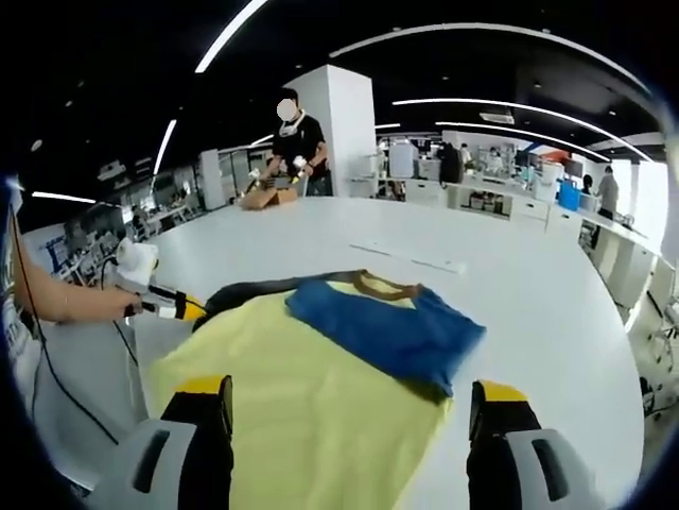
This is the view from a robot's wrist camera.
- please estimate depth for point column 516, row 397
1: 179 millimetres
2: 109 millimetres
3: 67 millimetres
4: 41 millimetres
- 3
- i need the depth for point column 348, row 311
1: 72 millimetres
2: 334 millimetres
3: 155 millimetres
4: 720 millimetres
- 2
- How far off is point column 484, row 119 from whoever took this picture?
1: 3904 millimetres
2: 7316 millimetres
- 1
